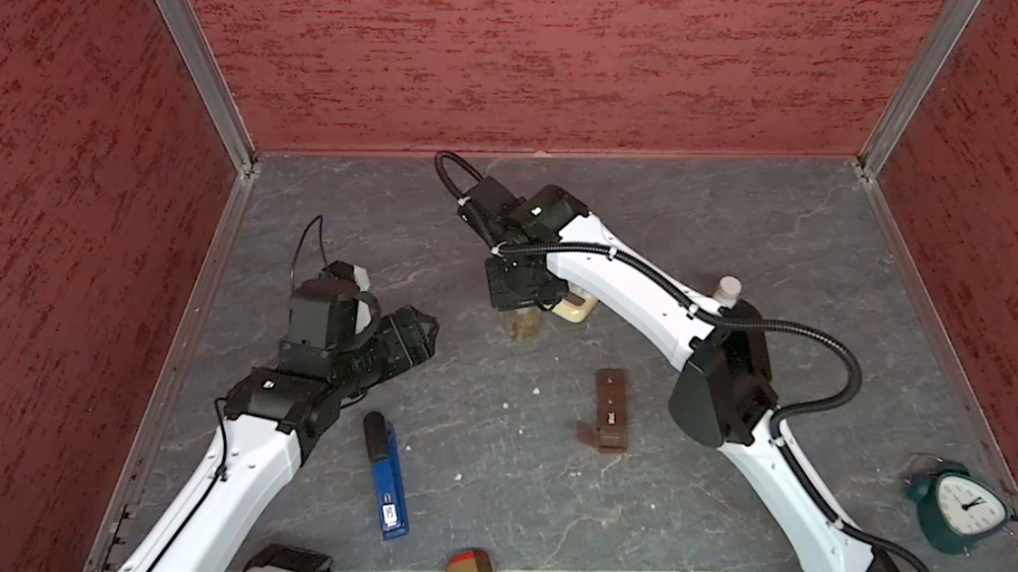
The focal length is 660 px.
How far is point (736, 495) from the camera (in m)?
0.857
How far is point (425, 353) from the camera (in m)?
0.745
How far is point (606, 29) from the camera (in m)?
1.050
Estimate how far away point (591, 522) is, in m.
0.832
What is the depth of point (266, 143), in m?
1.267
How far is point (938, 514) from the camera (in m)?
0.798
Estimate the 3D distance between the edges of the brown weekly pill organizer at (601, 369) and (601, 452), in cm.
11.4
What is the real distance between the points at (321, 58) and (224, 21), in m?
0.156
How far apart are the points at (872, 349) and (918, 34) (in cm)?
51.1
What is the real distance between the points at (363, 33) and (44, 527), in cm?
78.4
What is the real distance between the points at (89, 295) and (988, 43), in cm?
129.6
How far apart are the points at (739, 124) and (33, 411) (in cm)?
112.7
